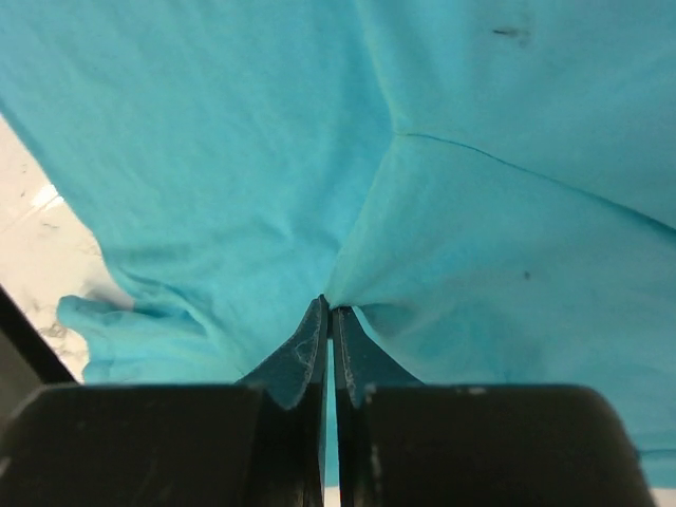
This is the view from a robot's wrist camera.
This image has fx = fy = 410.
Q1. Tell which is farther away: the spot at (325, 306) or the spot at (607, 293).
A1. spot at (607, 293)

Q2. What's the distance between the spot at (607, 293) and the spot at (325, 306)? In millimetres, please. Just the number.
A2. 120

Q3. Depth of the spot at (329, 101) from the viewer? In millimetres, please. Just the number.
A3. 172

